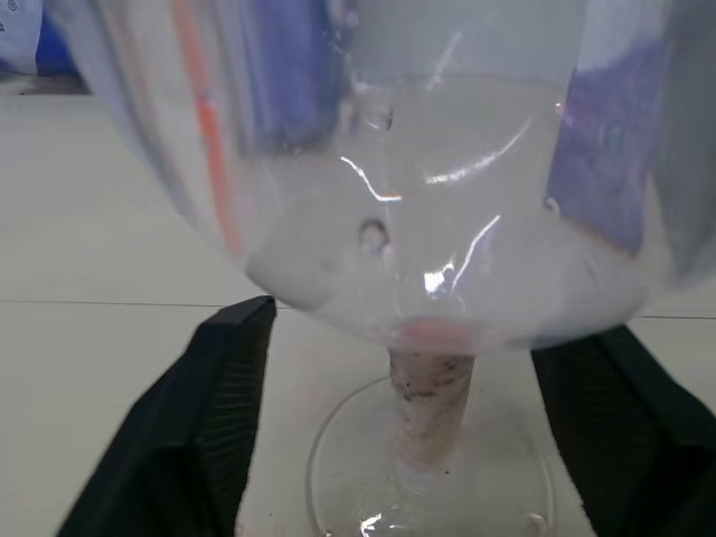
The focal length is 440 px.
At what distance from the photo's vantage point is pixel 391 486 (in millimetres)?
123

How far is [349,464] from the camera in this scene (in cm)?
12.8

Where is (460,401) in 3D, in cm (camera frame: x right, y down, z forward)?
(2.1, 2.5, 8.5)

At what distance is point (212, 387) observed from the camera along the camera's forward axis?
0.064 m

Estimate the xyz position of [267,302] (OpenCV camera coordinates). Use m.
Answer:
(-0.018, 0.007, 0.094)

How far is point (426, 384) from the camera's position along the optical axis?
0.077 metres

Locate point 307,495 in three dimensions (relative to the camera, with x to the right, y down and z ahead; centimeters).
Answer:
(-1.3, 6.3, 12.4)

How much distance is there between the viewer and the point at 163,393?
64 mm

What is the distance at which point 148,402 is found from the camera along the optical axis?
6.3cm

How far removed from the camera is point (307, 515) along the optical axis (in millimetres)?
121

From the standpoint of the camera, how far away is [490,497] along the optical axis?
11.6 cm

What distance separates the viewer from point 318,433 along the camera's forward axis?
5.27 inches

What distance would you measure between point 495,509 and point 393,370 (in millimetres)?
61

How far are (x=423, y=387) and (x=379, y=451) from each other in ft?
0.199
